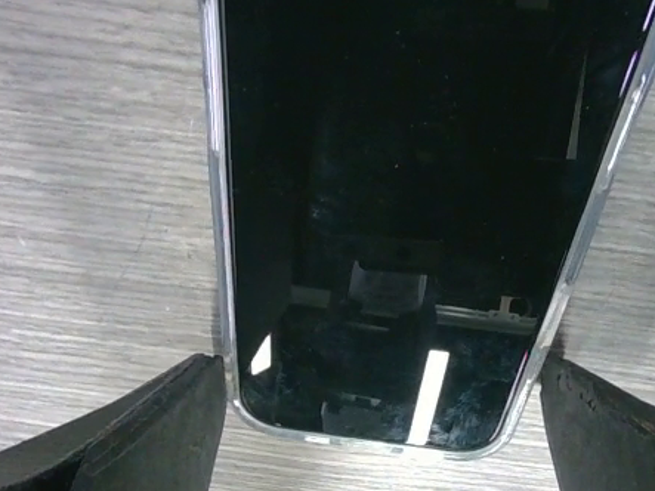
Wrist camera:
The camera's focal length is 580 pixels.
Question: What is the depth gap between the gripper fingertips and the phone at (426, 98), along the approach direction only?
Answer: Approx. 1.4 cm

